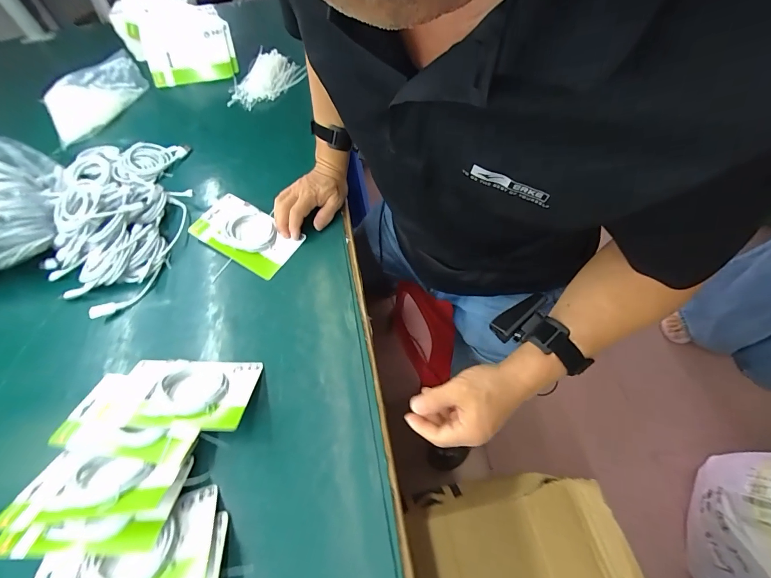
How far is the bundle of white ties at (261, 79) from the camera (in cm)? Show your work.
Opposite edges: (286, 56), (248, 110)
Physical size: about 15.4 cm
Size in the image = sqrt((286 - 248)^2 + (110 - 56)^2) = 66 px
Focal length: about 360 px
Distance from the camera = focal length * physical size / size in the image = 360 * 15.4 / 66 = 84.0 cm
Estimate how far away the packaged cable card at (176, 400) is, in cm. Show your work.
Opposite edges: (109, 393), (251, 396)
Physical size: about 18.5 cm
Size in the image = sqrt((251 - 109)^2 + (396 - 393)^2) = 142 px
Distance from the camera = focal length * physical size / size in the image = 360 * 18.5 / 142 = 46.9 cm
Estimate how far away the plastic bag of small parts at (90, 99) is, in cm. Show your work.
Opposite edges: (51, 120), (142, 75)
Physical size: about 23.0 cm
Size in the image = sqrt((142 - 51)^2 + (120 - 75)^2) = 102 px
Distance from the camera = focal length * physical size / size in the image = 360 * 23.0 / 102 = 81.2 cm
